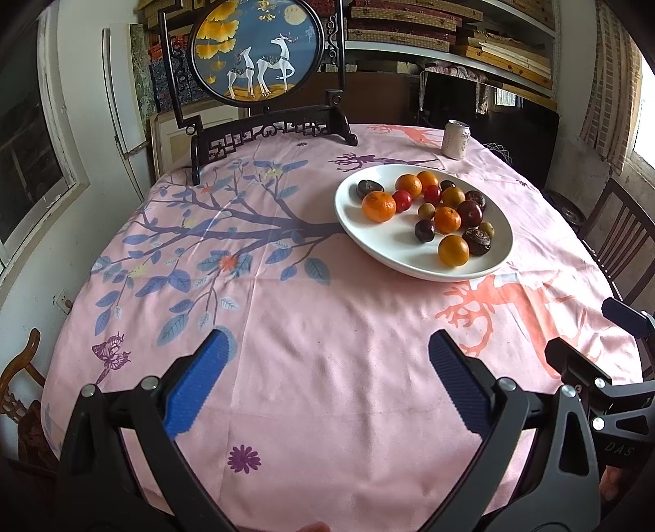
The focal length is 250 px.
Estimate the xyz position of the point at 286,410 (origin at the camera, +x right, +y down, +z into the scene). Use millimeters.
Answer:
(-33, 121, 174)

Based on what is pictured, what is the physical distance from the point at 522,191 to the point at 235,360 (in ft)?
1.949

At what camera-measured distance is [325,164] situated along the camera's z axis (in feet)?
1.521

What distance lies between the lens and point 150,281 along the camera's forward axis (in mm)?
272

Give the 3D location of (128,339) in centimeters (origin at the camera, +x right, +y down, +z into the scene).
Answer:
(-22.7, 9.1, 20.9)

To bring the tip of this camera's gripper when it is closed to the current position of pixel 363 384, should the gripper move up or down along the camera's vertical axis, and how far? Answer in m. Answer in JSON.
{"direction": "down", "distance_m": 0.069}

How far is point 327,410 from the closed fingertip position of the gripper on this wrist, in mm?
96

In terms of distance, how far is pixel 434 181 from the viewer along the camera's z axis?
1.184 ft

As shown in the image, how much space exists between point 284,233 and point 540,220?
45.4 cm

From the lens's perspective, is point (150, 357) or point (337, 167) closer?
point (150, 357)

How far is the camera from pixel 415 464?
0.135 meters

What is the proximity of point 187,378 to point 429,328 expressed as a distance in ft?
0.707

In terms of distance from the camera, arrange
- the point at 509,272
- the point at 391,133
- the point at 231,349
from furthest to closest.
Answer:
the point at 391,133
the point at 509,272
the point at 231,349

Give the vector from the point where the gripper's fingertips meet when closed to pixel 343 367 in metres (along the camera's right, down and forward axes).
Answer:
(0.014, 0.058, 0.072)

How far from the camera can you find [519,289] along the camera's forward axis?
24.7 cm

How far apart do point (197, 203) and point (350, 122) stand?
3.243 feet

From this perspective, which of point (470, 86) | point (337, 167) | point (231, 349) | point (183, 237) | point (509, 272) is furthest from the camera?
point (470, 86)

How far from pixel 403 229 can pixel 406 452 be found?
261 mm

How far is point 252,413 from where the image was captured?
0.558 ft

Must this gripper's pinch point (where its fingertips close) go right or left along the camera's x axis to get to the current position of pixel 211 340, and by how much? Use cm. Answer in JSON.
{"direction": "left", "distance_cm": 5.1}

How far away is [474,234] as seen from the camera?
0.280 m

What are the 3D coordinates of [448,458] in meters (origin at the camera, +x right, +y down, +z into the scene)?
(0.095, 0.157, 0.134)

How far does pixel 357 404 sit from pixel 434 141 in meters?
0.672

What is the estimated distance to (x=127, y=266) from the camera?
0.951ft

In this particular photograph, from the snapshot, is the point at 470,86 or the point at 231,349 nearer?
the point at 231,349

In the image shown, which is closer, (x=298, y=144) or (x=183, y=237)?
(x=183, y=237)

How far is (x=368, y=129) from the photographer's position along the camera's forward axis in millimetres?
646
